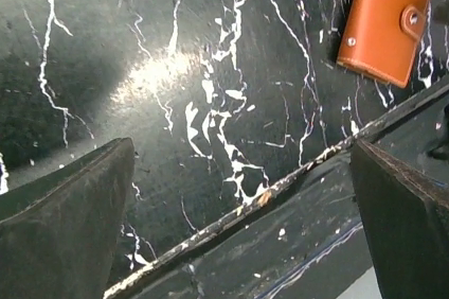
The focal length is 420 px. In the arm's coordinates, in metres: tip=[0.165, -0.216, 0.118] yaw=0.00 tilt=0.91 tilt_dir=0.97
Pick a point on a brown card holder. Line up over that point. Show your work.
Brown card holder: pixel (387, 17)
Where the gripper would land: (133, 107)
Gap right in the image ≈ 0.194 m
Gap up in the image ≈ 0.053 m
Image right, in the arm's axes = (cos(yaw), sin(yaw)) = (cos(0.00), sin(0.00)) = (1.000, 0.000)
Image up, in the arm's axes = (-sin(yaw), cos(yaw)) = (0.000, 1.000)
Move = gap right * image right + gap up * image up = 0.194 * (1.000, 0.000) + 0.053 * (0.000, 1.000) = (0.194, 0.053) m
Goal = tip + move = (0.165, -0.216) + (0.194, 0.053) = (0.359, -0.163) m
Distance to move = sqrt(0.194^2 + 0.053^2) = 0.201 m
Already lined up (within 0.02 m)? 0.201 >= 0.02, so no
